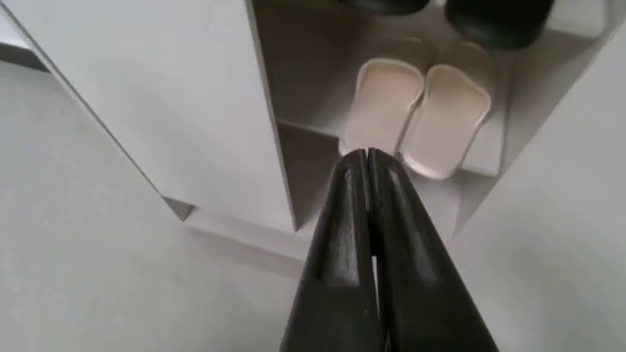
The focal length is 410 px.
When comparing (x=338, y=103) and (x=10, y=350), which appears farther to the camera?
(x=10, y=350)

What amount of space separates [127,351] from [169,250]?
20.9 centimetres

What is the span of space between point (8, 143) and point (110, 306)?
56.1 cm

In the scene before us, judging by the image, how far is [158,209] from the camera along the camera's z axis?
3.101ft

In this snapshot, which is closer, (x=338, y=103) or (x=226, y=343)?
(x=338, y=103)

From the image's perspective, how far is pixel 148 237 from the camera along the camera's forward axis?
91.4 centimetres

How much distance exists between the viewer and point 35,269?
2.937 feet

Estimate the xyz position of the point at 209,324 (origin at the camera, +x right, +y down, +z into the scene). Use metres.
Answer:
(-0.204, 0.293, 0.804)

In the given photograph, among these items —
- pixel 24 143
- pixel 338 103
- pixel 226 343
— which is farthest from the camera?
pixel 24 143

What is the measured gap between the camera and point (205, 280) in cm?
84.1

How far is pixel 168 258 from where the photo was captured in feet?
2.86

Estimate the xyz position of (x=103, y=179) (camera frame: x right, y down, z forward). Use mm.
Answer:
(-503, 9, 1000)

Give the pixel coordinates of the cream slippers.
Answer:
(427, 103)

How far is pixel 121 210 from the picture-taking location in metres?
0.95

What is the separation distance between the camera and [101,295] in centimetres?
85.2

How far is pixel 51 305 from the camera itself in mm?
849

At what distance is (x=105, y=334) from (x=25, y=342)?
0.16 metres

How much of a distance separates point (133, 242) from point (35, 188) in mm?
313
